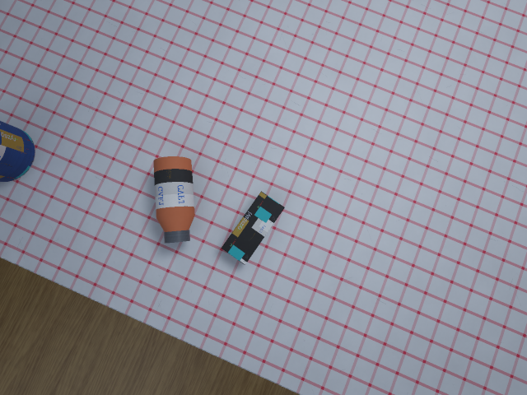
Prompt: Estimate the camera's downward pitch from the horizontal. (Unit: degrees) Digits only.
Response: 83

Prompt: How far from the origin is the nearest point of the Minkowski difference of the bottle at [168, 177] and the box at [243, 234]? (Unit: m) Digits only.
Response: 0.038

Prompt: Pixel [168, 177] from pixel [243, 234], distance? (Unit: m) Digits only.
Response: 0.111

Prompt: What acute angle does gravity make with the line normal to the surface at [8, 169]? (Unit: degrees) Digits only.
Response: 90

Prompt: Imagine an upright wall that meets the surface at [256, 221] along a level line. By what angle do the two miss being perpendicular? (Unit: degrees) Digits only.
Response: 0

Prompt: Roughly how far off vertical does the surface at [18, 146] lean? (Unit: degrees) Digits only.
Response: 0

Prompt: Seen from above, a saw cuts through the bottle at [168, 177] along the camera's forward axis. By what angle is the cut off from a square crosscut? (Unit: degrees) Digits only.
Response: 85

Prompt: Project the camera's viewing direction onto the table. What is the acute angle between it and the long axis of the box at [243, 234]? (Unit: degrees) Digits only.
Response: 36

